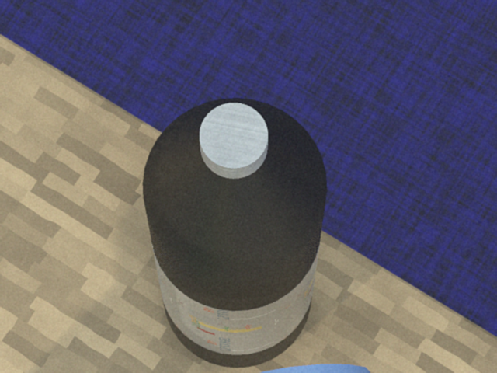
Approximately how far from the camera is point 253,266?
2.946 ft

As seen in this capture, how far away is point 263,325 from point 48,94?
0.238m

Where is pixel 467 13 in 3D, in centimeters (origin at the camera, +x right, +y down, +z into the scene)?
(24.3, -19.2, 212.7)

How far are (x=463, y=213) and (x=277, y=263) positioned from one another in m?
1.181

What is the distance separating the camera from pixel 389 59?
2112 mm

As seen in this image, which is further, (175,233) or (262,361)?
(262,361)

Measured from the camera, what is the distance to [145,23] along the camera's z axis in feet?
6.966

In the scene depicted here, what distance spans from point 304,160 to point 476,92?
4.032 feet

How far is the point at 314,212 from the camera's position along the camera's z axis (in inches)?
35.55

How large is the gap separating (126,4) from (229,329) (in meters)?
1.150

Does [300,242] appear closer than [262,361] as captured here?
Yes

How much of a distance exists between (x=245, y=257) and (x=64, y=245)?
0.275m

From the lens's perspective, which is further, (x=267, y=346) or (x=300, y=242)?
(x=267, y=346)

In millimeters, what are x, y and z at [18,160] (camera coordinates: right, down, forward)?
(-139, -16, 1160)

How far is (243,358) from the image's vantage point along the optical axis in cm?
109.8

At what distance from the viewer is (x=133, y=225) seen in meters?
1.148

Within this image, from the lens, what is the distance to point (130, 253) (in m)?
1.143

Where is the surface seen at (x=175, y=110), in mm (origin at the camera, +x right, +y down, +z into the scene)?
(-79, -83, 2095)

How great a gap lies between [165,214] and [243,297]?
75 mm

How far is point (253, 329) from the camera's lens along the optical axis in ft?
3.357

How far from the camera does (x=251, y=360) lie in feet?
3.628
